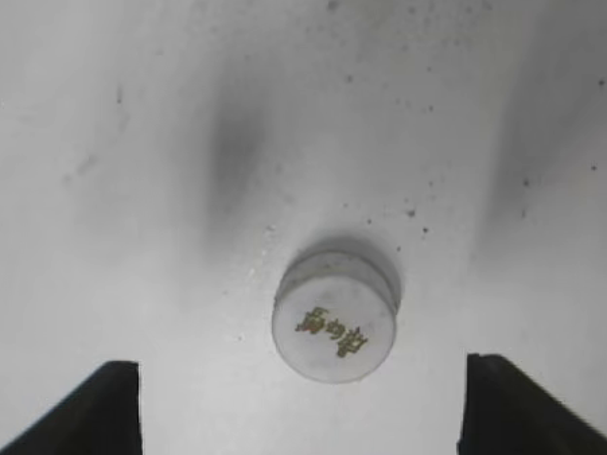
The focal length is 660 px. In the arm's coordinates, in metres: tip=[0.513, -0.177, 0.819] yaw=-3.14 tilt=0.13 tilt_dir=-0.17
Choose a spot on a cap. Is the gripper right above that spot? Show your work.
Cap: pixel (335, 323)
Spot straight below the gripper: (318, 329)
Offset right in the image ≈ 0.004 m
Offset up in the image ≈ 0.002 m
Image right, in the arm's axes = (cos(yaw), sin(yaw)) = (cos(-3.14), sin(-3.14)) = (-1.000, -0.002)
Image up, in the arm's axes = (-sin(yaw), cos(yaw)) = (0.002, -1.000)
Move = offset right × image right + offset up × image up = 0.004 × (-1.000, -0.002) + 0.002 × (0.002, -1.000) = (-0.004, -0.002) m
Target = tip + move = (0.513, -0.177) + (-0.004, -0.002) = (0.509, -0.179) m
Length of the move = √((-0.004)² + (-0.002)²) = 0.004 m
Lined up (within 0.02 m)? 0.004 < 0.02, so yes
